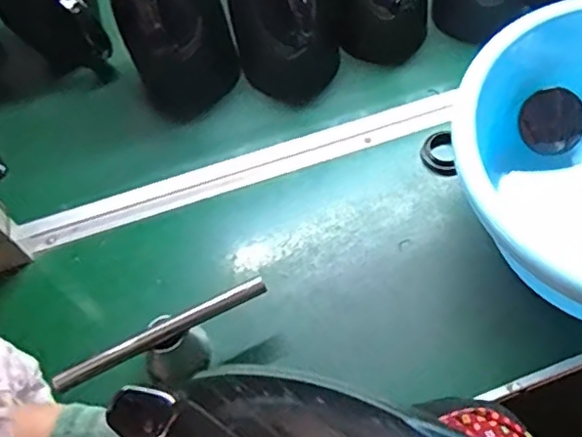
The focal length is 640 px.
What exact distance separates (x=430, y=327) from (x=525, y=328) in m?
0.10

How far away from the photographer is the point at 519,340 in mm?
605

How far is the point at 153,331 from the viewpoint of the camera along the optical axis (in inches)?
23.63

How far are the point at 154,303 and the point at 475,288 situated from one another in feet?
1.09

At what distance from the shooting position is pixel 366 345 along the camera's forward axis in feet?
2.09

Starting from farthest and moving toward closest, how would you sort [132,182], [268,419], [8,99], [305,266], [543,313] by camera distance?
[8,99], [132,182], [305,266], [543,313], [268,419]

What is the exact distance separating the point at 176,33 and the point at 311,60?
168 mm

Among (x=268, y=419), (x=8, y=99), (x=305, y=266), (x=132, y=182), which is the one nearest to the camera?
(x=268, y=419)

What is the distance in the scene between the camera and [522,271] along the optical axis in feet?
1.96

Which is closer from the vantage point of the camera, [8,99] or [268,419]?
[268,419]

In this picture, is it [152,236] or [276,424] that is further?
[152,236]

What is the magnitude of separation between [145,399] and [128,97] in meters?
0.58

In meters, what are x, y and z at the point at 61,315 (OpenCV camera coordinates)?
(-0.230, 0.098, 0.690)

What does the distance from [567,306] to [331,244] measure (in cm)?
25.4

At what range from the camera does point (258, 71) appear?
0.80 meters

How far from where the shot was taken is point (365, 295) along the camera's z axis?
66.5cm

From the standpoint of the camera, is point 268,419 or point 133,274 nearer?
point 268,419

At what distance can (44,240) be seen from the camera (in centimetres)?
73.2

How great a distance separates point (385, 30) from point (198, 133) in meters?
0.27

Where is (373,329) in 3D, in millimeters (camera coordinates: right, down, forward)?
(85, 114, 645)

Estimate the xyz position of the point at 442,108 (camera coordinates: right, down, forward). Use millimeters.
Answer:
(182, -132, 743)

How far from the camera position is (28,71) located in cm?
85.2

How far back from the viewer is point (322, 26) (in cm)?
79.3
